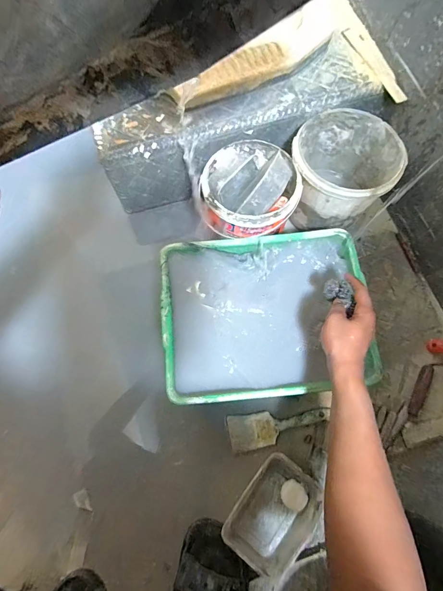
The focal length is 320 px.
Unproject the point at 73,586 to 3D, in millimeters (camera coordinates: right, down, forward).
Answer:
(-253, 498, 556)

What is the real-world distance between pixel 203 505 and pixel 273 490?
13.5 centimetres

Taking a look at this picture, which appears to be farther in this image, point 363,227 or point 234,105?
point 363,227

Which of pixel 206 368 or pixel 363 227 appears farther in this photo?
pixel 363 227

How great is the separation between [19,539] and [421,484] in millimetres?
701

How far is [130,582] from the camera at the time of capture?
57.1 centimetres

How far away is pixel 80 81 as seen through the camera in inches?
12.87

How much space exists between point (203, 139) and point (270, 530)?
2.475ft

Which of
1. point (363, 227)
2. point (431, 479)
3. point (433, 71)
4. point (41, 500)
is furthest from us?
point (363, 227)

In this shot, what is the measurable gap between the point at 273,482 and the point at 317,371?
24.0cm

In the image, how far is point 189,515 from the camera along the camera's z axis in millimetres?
609

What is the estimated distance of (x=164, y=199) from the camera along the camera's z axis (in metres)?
0.779

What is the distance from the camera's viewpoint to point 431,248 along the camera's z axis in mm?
695

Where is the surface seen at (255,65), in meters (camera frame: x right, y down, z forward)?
(0.066, -0.440, 0.621)

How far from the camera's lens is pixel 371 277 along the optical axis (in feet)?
2.444

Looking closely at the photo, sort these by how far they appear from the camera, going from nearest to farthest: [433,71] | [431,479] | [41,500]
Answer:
[431,479]
[433,71]
[41,500]

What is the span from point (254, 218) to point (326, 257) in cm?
17.3

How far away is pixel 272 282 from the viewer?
2.127 feet

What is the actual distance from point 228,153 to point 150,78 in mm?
286

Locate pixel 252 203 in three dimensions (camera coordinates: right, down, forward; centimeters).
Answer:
(6.0, -17.3, 61.6)

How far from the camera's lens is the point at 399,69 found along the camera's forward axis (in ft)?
2.082

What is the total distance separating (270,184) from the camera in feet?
1.912
